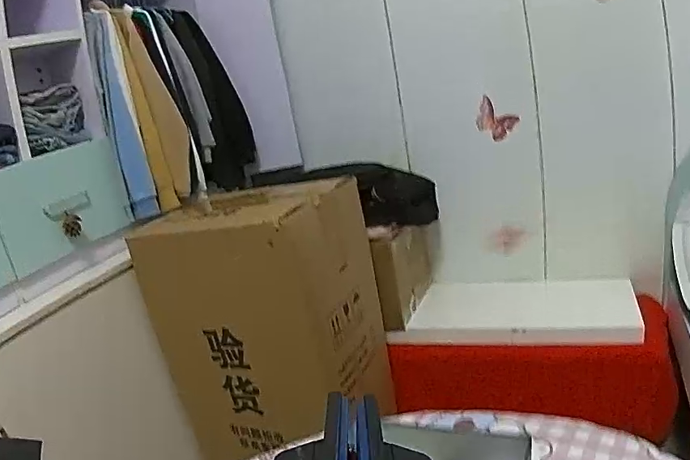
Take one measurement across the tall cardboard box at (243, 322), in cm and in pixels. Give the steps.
Physical size ≈ 52.7 cm
Edges: (163, 349), (374, 280)
Size in pixels = √((374 - 163)² + (349 - 280)²) = 222 px
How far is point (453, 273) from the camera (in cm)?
155.2
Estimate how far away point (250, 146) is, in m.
1.471
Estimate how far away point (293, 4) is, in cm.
137.7
